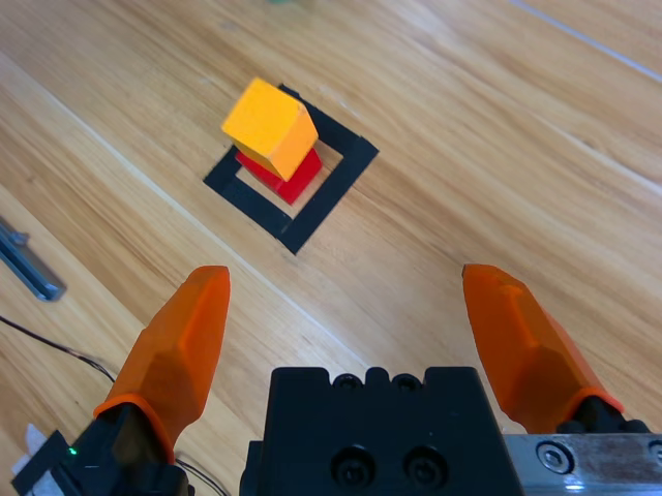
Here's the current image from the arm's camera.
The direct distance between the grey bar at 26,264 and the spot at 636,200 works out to 465 mm.
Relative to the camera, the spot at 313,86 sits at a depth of 327 mm.
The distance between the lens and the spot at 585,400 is 89 mm.
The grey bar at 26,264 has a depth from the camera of 332 mm.
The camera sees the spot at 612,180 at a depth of 277 mm.
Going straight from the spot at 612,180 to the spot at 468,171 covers 97 mm.
